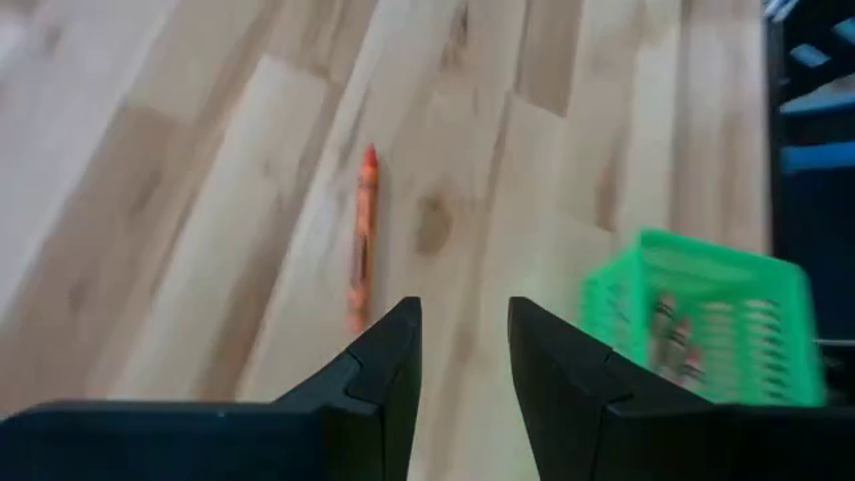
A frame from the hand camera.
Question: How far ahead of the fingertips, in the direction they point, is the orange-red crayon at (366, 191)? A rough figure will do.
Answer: 11 centimetres

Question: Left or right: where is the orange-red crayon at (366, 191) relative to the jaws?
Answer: left

